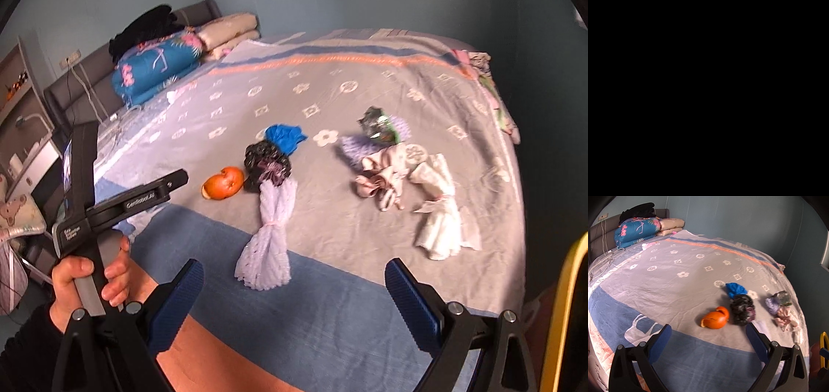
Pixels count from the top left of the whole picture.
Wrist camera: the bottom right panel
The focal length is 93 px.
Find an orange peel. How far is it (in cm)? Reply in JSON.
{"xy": [716, 317], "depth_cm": 19.6}
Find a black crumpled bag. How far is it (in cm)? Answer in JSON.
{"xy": [743, 311], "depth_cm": 21.5}
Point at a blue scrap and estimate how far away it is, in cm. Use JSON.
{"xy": [736, 289], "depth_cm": 28.5}
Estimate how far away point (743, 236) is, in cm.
122.1
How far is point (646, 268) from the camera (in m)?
0.350
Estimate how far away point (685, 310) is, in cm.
23.5
